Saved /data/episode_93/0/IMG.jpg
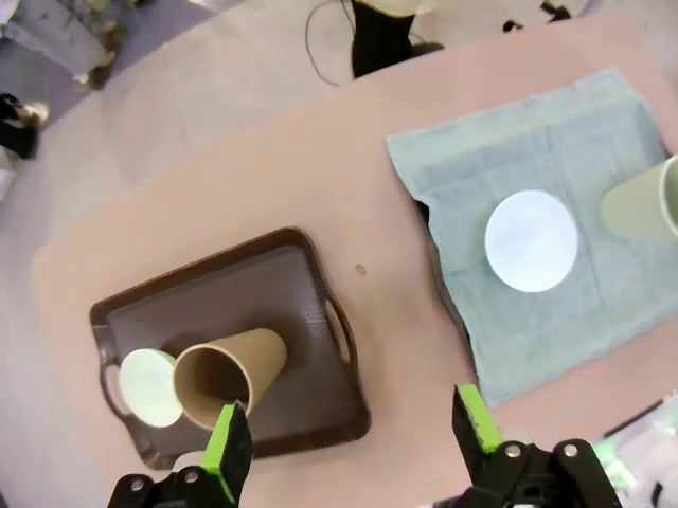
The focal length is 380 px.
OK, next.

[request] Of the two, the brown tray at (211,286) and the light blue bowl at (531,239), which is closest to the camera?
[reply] The light blue bowl.
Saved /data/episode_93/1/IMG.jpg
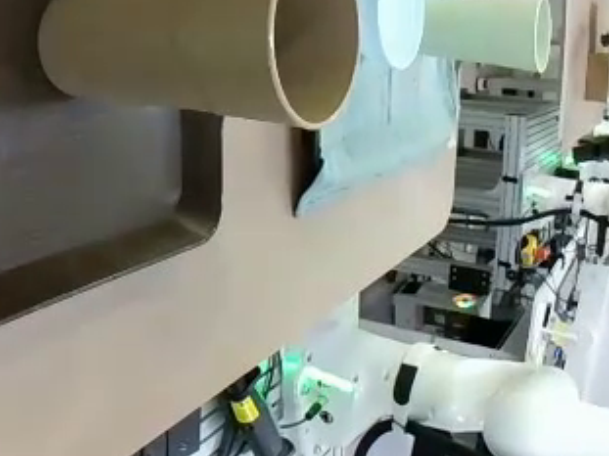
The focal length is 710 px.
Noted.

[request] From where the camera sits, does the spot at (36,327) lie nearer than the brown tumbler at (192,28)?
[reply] No.
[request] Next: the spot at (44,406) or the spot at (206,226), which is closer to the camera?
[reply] The spot at (44,406).
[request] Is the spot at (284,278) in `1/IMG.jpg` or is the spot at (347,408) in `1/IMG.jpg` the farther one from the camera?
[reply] The spot at (347,408) in `1/IMG.jpg`.
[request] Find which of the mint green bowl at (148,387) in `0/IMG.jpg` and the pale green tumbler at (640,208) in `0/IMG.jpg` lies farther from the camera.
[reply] The mint green bowl.
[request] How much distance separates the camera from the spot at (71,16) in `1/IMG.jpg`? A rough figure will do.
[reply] 36 cm.
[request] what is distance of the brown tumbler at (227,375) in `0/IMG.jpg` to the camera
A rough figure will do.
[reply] 43 cm.
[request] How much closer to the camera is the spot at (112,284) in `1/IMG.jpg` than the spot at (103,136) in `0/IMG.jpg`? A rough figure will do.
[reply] 91 cm.
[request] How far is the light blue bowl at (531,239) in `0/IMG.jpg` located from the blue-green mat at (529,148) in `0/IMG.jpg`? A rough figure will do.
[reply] 13 cm.
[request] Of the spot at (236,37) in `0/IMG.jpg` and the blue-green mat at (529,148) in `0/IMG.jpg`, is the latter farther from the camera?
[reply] No.
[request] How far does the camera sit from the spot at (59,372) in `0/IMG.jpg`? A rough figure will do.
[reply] 52 cm.
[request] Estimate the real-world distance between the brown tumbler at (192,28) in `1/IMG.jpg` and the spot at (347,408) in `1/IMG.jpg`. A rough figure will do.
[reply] 80 cm.
